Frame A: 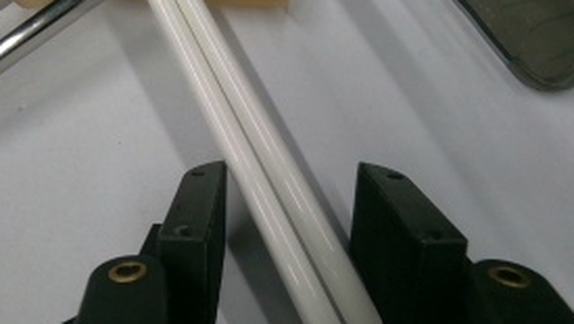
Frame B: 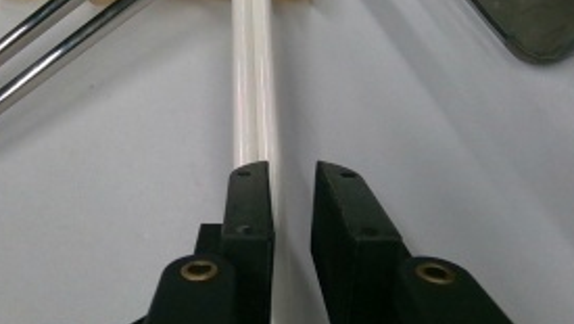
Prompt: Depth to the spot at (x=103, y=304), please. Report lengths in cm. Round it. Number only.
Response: 12

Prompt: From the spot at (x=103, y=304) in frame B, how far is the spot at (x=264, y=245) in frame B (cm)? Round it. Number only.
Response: 7

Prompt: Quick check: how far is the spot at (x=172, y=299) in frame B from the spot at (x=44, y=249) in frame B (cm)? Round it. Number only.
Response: 9

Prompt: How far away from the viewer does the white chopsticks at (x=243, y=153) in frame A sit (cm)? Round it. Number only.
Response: 9

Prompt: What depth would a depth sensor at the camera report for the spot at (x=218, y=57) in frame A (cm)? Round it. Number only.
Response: 9

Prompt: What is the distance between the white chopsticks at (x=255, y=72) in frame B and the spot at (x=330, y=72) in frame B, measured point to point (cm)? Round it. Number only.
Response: 4

